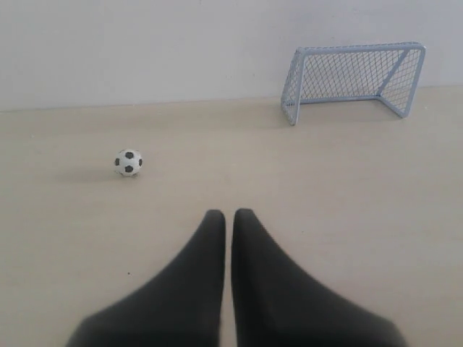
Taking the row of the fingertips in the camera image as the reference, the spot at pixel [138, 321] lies below it.
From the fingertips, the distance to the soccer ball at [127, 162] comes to 37.8 cm.
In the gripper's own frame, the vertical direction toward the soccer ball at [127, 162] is down.
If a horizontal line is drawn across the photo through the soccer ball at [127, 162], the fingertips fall below it.
